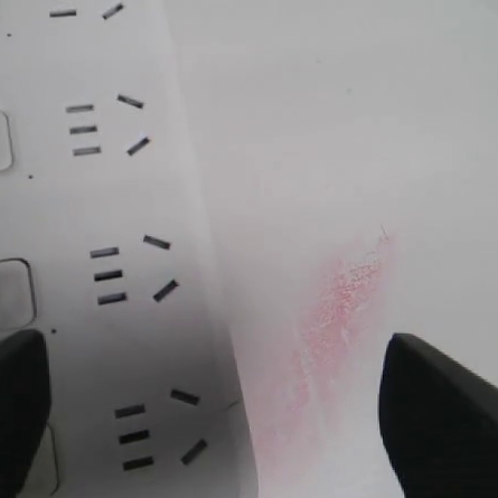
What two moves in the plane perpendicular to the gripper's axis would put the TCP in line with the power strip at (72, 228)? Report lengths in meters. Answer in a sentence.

0.038 m left and 0.026 m up should do it.

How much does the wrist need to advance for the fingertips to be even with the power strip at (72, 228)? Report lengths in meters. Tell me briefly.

Something like 0.039 m.

